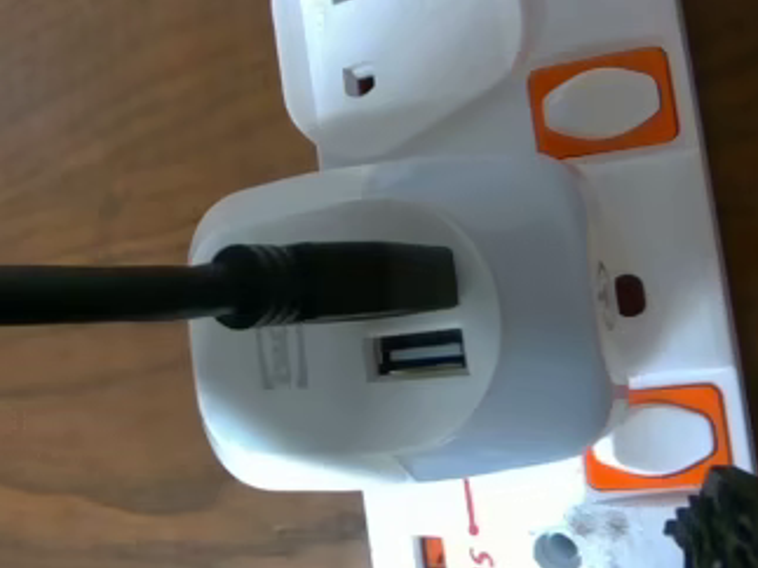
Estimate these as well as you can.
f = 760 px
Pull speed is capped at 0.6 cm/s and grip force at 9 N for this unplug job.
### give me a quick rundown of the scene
A white USB adapter sits on a white power strip with orange-framed switches, all on a brown wood-grain surface. A black cable comes in from the left and plugs into the adapter, with an open USB port beside it. Part of a dark object shows at the bottom right corner.

### Looking at the image, how far left or right of the fingertips is the white adapter at (381, 367)?
Right by 0.6 in.

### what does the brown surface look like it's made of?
It looks like wood, or a wood-grain finish.

### Find the depth of the white adapter at (381, 367).
4.3 in.

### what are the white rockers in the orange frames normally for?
They're switches, normally used to turn sockets on the strip on or off.

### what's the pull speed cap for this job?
The pull speed cap is 0.6 cm/s.

